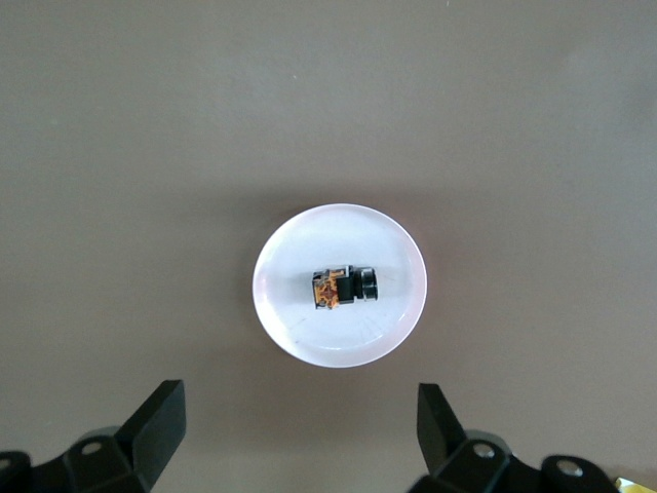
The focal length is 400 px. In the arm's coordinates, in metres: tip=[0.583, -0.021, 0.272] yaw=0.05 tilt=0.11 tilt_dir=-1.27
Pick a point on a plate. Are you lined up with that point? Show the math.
Plate: at (302, 256)
Where the gripper would land: (310, 248)
Gap right in the picture ~ -0.009 m
Gap up in the picture ~ -0.009 m
Picture right, in the arm's axes = (cos(yaw), sin(yaw)) = (cos(0.05), sin(0.05)) = (0.999, 0.050)
Picture up, in the arm's axes = (-sin(yaw), cos(yaw)) = (-0.050, 0.999)
Move = gap right * picture right + gap up * picture up = -0.009 * (0.999, 0.050) + (-0.009) * (-0.050, 0.999) = (-0.009, -0.009) m
New position = tip + move = (0.583, -0.021) + (-0.009, -0.009) = (0.574, -0.030) m
Distance to move = sqrt((-0.009)**2 + (-0.009)**2) = 0.013 m
Lined up (within 0.02 m)? 0.013 < 0.02, so yes
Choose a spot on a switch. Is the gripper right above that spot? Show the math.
Switch: at (343, 286)
Where the gripper would land: (310, 248)
Gap right in the picture ~ 0.032 m
Gap up in the picture ~ -0.035 m
Picture right, in the arm's axes = (cos(yaw), sin(yaw)) = (cos(0.05), sin(0.05)) = (0.999, 0.050)
Picture up, in the arm's axes = (-sin(yaw), cos(yaw)) = (-0.050, 0.999)
Move = gap right * picture right + gap up * picture up = 0.032 * (0.999, 0.050) + (-0.035) * (-0.050, 0.999) = (0.034, -0.033) m
New position = tip + move = (0.583, -0.021) + (0.034, -0.033) = (0.617, -0.054) m
Distance to move = sqrt(0.034**2 + (-0.033)**2) = 0.047 m
Lined up (within 0.02 m)? 0.047 >= 0.02, so no
